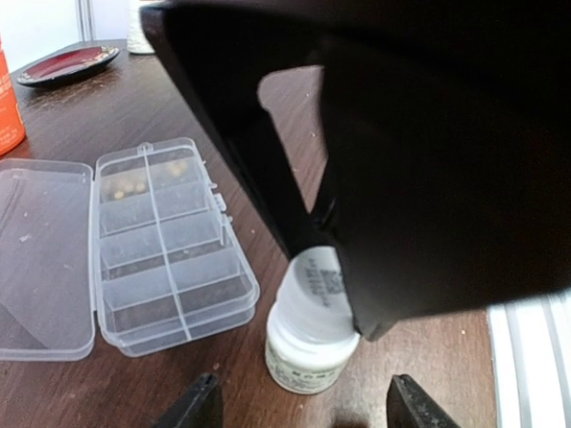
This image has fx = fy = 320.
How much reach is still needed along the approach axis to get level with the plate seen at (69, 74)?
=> 27.6 cm.
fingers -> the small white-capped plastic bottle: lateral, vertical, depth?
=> 0.1 cm to the right; 2.5 cm up; 0.1 cm back.
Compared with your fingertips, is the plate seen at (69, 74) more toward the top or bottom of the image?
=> Top.
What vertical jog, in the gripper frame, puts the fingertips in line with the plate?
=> 12.7 cm up.
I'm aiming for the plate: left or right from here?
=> Left.
